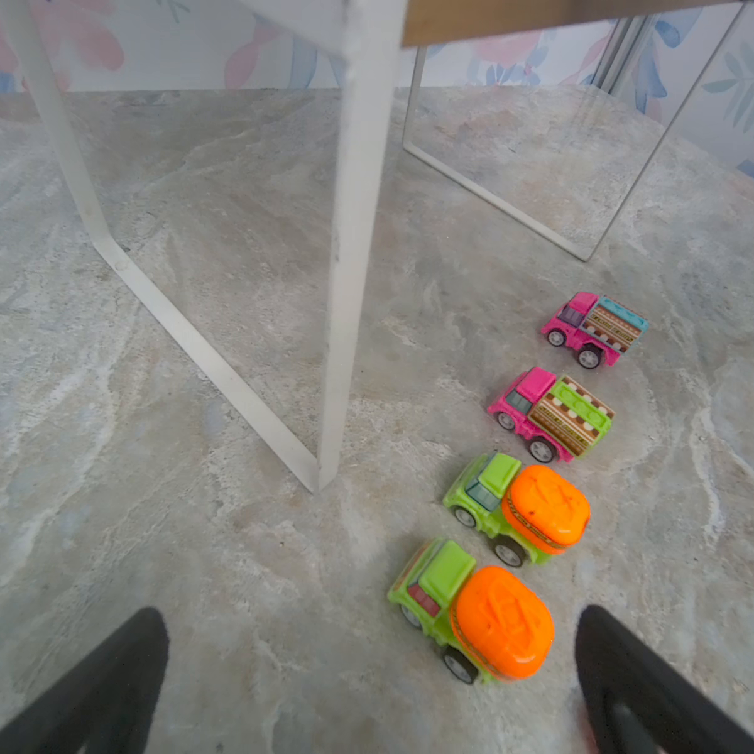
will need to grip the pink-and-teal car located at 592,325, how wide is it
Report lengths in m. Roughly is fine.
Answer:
0.04 meters
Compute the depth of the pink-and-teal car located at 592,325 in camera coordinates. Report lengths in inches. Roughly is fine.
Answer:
10 inches
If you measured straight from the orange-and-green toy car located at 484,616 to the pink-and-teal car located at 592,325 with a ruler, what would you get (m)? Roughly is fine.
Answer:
0.18 meters
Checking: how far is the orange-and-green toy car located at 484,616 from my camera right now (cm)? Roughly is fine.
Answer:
13 centimeters
